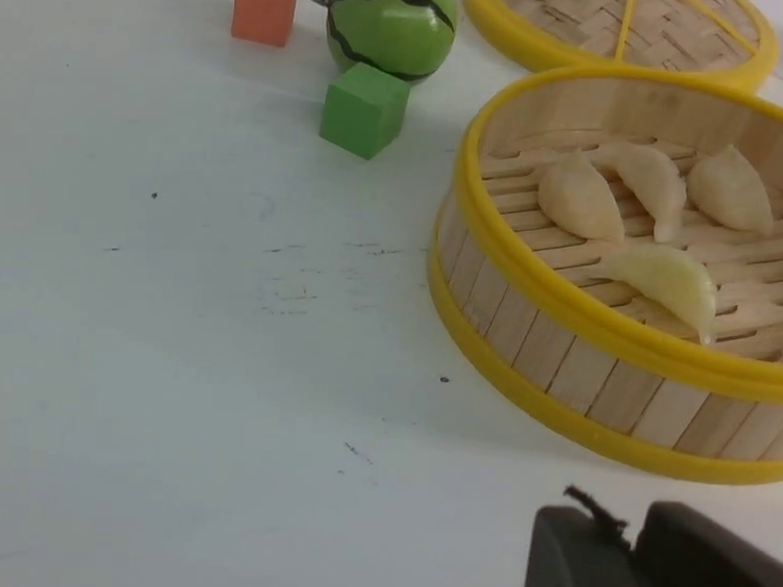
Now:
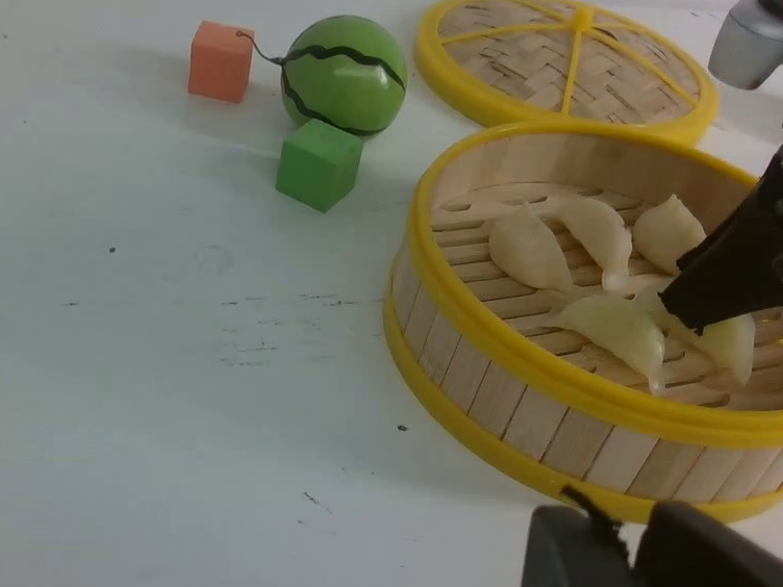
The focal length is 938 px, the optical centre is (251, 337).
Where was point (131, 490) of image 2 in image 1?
[173, 435]
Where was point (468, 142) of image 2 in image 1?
[517, 86]
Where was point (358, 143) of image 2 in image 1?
[405, 87]
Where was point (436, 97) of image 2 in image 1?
[485, 41]
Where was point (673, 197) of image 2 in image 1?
[729, 146]
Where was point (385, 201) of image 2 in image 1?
[432, 148]
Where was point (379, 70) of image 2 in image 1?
[429, 11]
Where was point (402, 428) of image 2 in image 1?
[444, 380]
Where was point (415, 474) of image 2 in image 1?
[458, 424]
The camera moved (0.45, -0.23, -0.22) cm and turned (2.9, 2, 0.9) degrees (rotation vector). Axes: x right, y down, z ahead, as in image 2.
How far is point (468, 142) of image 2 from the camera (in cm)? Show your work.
Same point in image 1: (517, 86)
Lens distortion: small
With the camera's turn undone = (517, 86) rotated by (-2.9, -2, -0.9) degrees = (475, 134)
Shift in y = 134 − 142 = -8 px, too small to triangulate
Depth by eye ≈ 48.6 cm
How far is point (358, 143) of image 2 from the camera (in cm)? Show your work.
Same point in image 1: (405, 87)
Lens distortion: small
With the camera's turn undone = (405, 87) rotated by (-2.9, -2, -0.9) degrees = (366, 136)
Shift in x = 366 − 358 = 8 px, too small to triangulate
Depth by eye ≈ 53.2 cm
